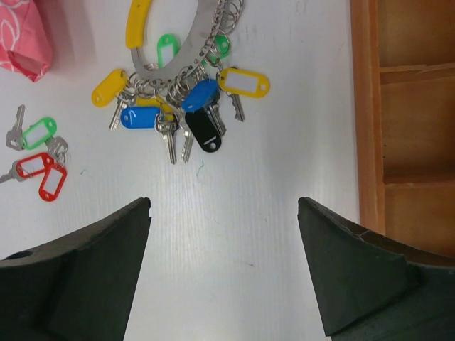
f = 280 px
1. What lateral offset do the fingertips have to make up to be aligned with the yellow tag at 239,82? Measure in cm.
I'd say 1.4 cm to the right.
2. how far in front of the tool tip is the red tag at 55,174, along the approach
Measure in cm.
11.3 cm in the pointing direction.
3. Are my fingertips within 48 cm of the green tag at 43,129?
Yes
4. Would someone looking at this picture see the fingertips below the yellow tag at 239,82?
Yes.
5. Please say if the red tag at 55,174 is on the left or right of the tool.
Going by the photo, left.
